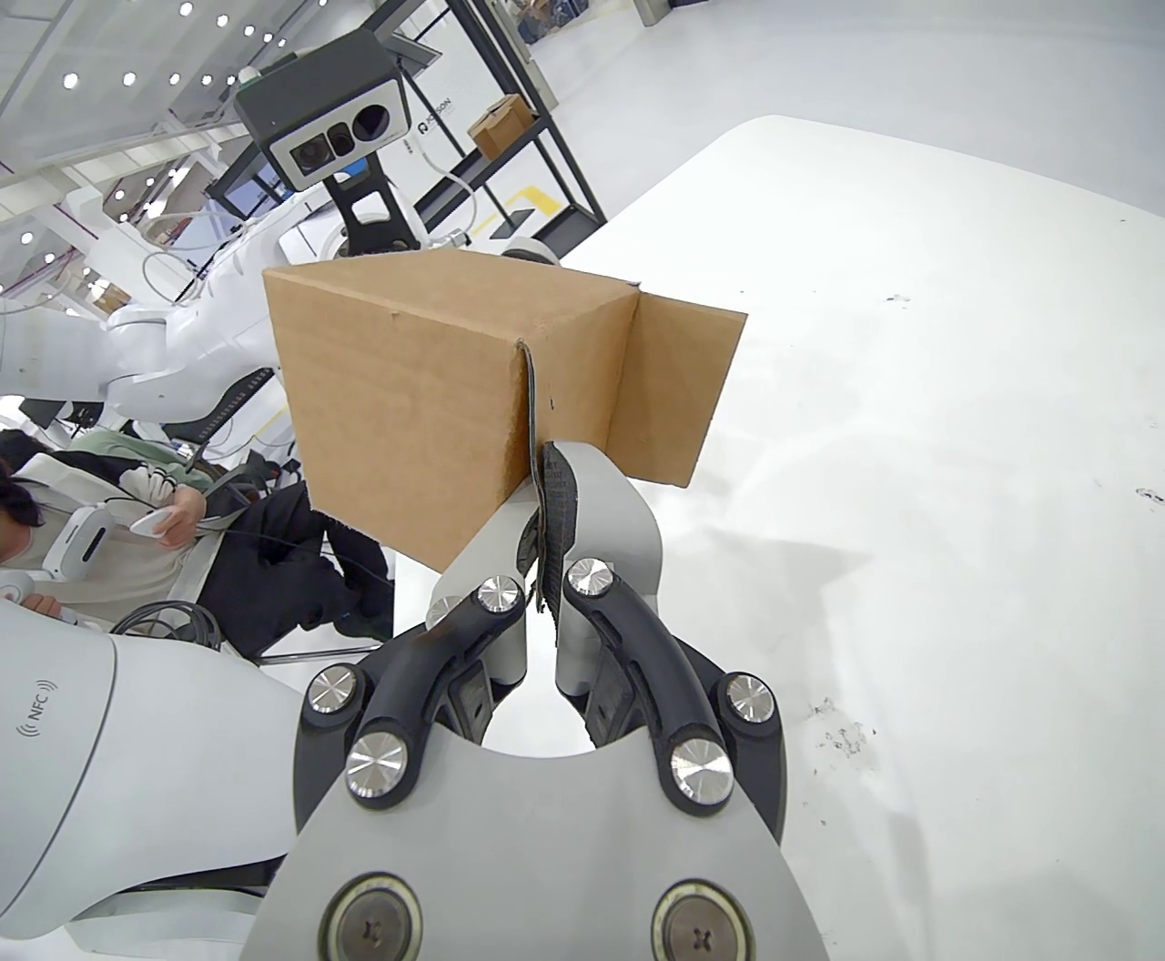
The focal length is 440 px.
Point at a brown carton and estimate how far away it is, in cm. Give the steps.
Pixel: (507, 118)
Edge pixels: (478, 146), (525, 104)
Span in the image = sqrt((525 - 478)^2 + (146 - 104)^2) = 63 px
Physical span: about 16.1 cm
Depth = focal length * physical span / span in the image = 440 * 16.1 / 63 = 112.4 cm
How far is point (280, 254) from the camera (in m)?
0.322
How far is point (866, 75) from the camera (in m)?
1.589
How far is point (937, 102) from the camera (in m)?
1.311
